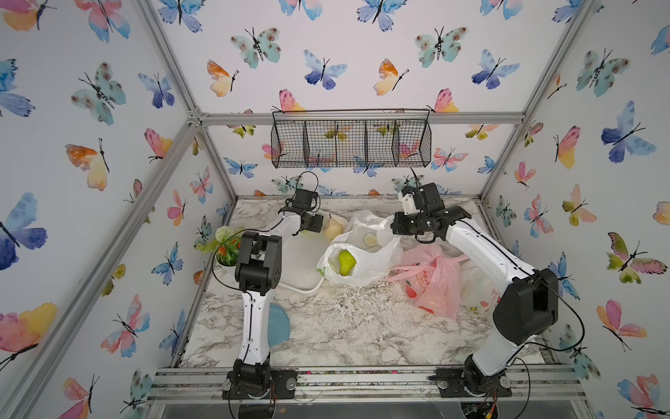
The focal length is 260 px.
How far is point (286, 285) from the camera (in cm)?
87.5
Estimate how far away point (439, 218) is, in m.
0.614
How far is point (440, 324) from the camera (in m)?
0.865
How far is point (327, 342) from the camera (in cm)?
83.3
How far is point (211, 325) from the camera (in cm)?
86.4
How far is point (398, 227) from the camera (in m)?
0.766
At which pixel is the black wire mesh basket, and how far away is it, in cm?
(294, 140), 100.2 cm
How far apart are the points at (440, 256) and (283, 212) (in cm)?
51.4
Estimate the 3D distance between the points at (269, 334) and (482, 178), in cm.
108.2
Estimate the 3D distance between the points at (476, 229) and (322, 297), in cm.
56.7
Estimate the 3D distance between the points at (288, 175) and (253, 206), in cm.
21.7
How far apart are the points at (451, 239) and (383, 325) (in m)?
0.417
